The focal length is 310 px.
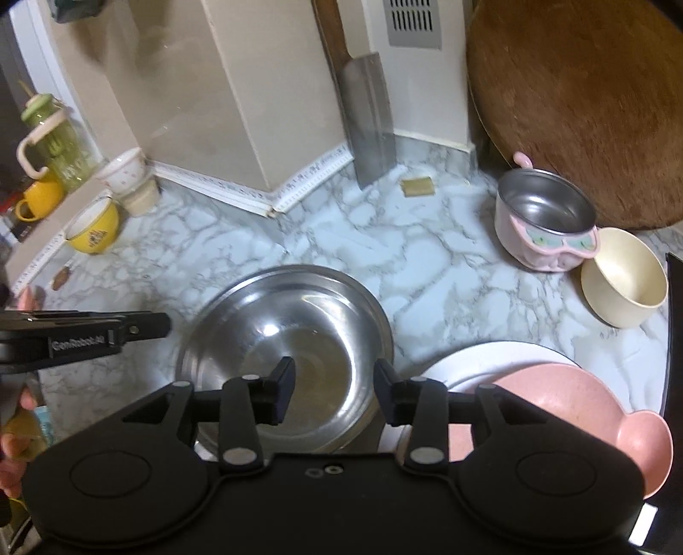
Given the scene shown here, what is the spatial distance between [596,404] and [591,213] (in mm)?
217

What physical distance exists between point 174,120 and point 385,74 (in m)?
0.32

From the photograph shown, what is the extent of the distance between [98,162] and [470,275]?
823 mm

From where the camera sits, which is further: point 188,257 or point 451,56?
point 188,257

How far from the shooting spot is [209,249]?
44.6 cm

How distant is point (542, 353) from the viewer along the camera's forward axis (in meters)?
0.22

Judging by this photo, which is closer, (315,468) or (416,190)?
(315,468)

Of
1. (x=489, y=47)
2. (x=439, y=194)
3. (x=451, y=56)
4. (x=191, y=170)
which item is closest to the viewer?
(x=489, y=47)

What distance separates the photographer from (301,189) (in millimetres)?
389

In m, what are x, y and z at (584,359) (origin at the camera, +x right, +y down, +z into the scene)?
(0.249, 0.070, 0.241)

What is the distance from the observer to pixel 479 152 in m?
0.43

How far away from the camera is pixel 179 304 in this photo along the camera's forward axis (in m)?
0.39

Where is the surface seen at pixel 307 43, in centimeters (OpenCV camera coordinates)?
(-3.2, -29.2, 29.3)

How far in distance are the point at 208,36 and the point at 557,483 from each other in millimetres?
368

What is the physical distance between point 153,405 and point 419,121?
0.49 meters

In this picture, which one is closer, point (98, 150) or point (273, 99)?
point (273, 99)

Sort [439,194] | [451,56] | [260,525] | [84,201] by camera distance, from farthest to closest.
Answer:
[84,201]
[439,194]
[451,56]
[260,525]

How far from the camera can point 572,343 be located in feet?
0.83

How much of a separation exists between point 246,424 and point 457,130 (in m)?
0.46

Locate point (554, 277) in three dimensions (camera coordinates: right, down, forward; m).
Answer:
(0.255, -0.015, 0.307)

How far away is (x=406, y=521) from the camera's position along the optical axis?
0.04m

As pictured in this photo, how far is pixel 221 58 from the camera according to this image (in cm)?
23.4

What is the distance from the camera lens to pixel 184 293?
39.8 centimetres
